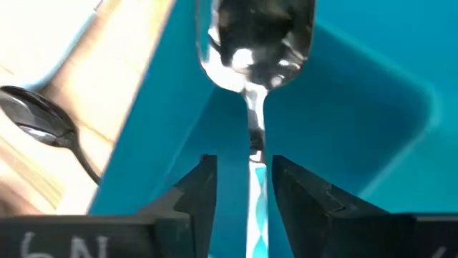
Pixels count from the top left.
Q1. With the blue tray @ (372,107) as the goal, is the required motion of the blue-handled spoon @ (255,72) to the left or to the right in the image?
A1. Right.

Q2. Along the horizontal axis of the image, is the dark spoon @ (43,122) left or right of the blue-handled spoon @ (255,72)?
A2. Left.

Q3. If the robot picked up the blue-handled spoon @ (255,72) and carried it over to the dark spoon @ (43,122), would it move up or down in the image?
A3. Down.

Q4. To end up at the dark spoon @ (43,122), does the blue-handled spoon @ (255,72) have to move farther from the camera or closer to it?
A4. Farther.

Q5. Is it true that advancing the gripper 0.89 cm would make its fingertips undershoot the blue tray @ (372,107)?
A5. Yes.

